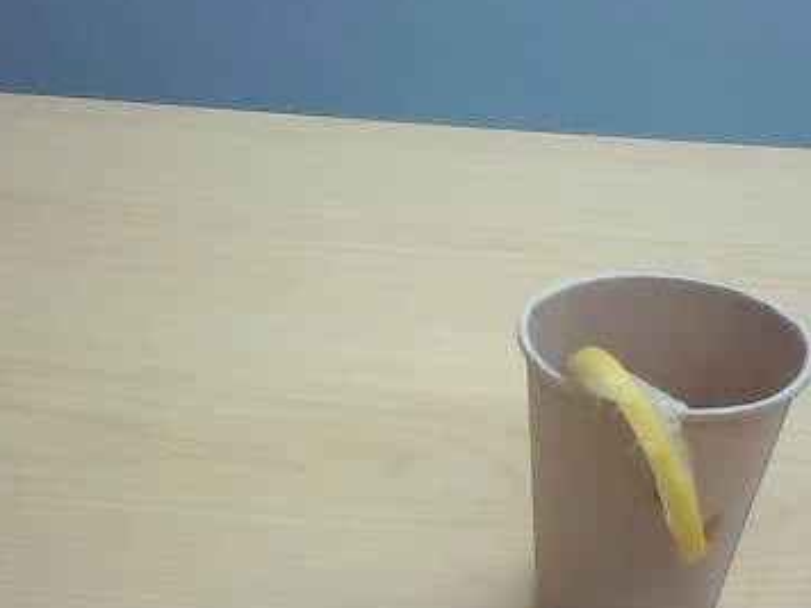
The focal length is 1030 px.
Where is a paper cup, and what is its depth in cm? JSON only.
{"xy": [620, 597], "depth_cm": 28.1}
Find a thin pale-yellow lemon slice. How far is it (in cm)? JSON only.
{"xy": [645, 408], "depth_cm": 22.0}
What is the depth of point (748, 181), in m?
0.634
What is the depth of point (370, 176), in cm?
61.6
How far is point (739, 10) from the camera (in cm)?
65.1
